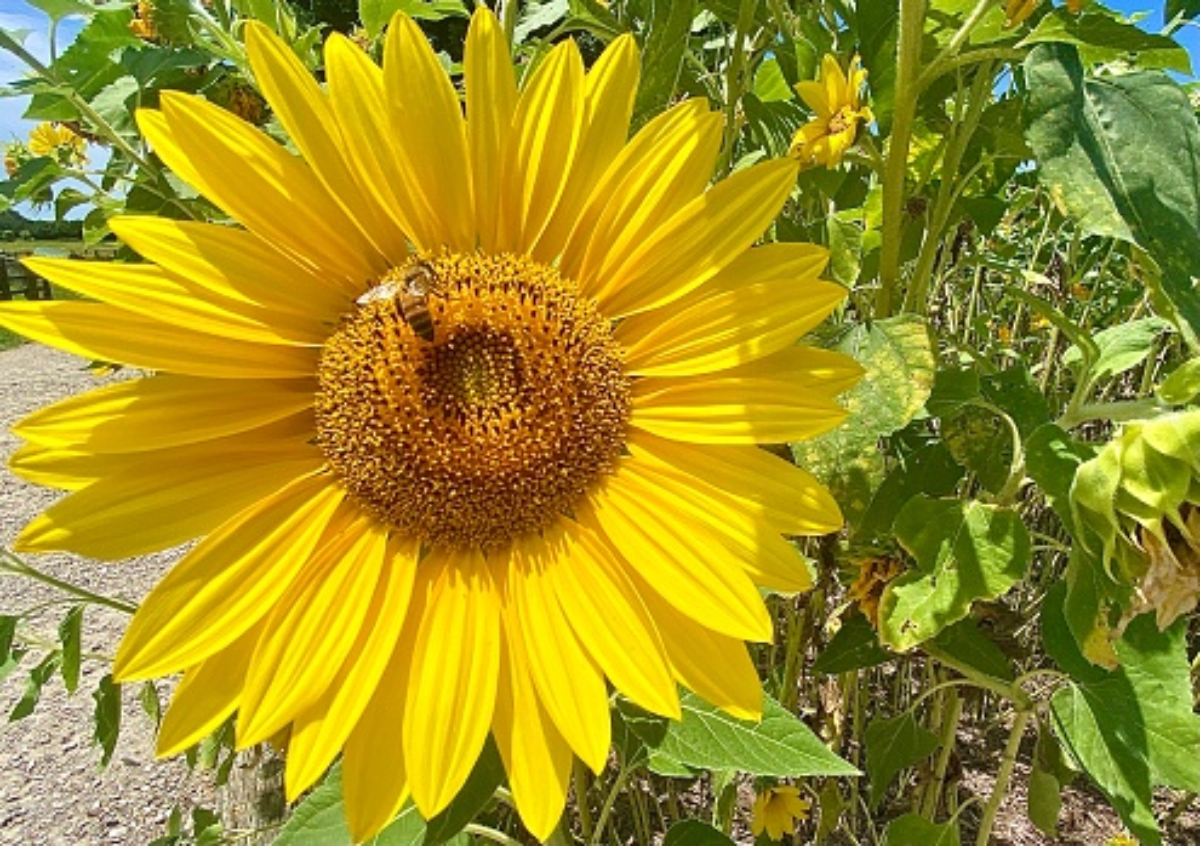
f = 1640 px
Q: From the camera, how far is the sunflower center disc located at <471, 398>, in centimetres?
A: about 37.7 centimetres
Q: Give me a length estimate for the bee located at <408, 296>. (Unit: centimetres)
A: about 1.6 centimetres
Q: Compute the real length of the yellow petal located at <168, 498>. (Unit: centimetres)
A: about 6.7 centimetres
Q: How much jaw opening does the yellow petal located at <168, 498> require, in centimetres?
A: about 1.9 centimetres
Q: Can you estimate how wide the sunflower center disc located at <471, 398> actually is, in centimetres?
A: about 6.6 centimetres
Q: Straight-line distance, the yellow petal located at <168, 498> to the bee located at <408, 296>, in centimetres?
A: about 6.9 centimetres
